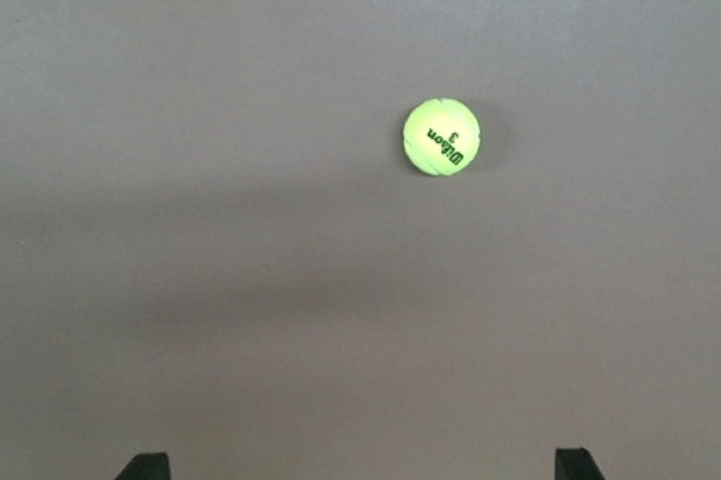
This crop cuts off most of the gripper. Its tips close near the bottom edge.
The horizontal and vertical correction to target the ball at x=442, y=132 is 5cm right and 9cm up.
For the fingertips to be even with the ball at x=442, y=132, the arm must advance 41cm.
